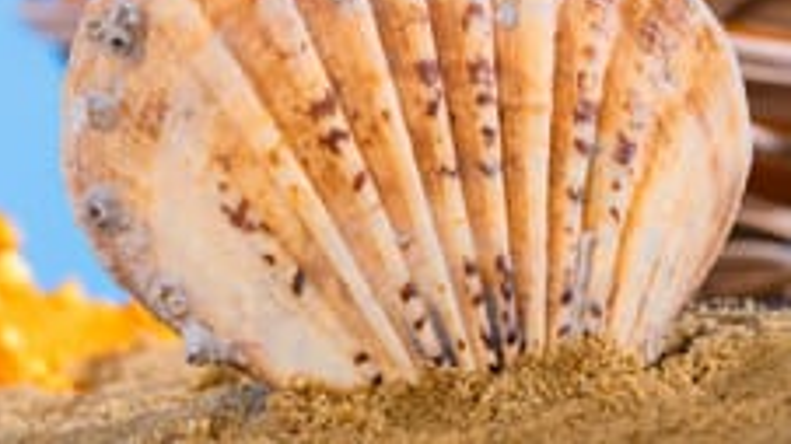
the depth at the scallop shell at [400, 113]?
53.0 cm
